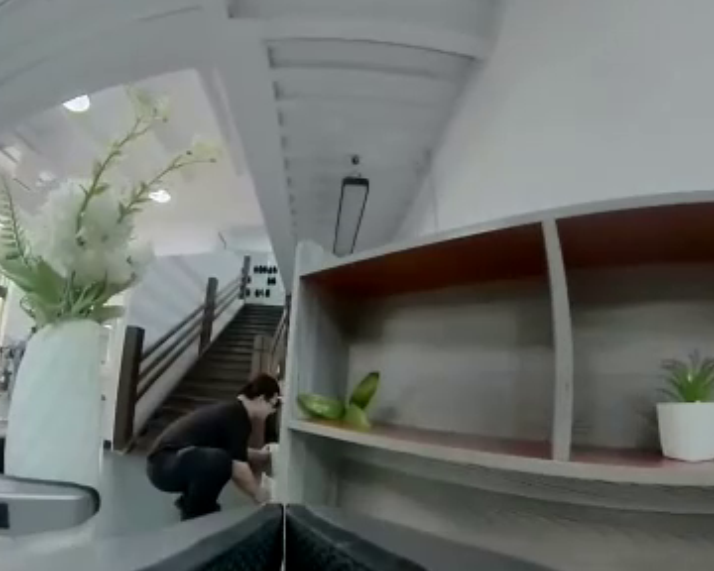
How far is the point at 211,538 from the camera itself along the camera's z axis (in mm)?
55

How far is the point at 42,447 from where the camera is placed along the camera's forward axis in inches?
4.23

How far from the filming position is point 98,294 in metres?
0.188

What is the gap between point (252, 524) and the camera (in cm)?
6.8

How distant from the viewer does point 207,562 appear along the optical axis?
45 millimetres

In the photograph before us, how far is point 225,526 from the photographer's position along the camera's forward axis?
0.062 metres

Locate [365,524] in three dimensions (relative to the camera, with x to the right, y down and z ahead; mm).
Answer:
(6, 74, 76)

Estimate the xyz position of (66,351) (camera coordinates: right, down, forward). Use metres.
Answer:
(-0.207, 0.036, 0.150)

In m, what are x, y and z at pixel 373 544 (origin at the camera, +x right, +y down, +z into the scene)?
(0.008, 0.070, 0.064)

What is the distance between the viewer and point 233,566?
0.173 feet

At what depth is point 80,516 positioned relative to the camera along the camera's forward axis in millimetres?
93

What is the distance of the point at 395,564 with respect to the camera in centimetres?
5.6
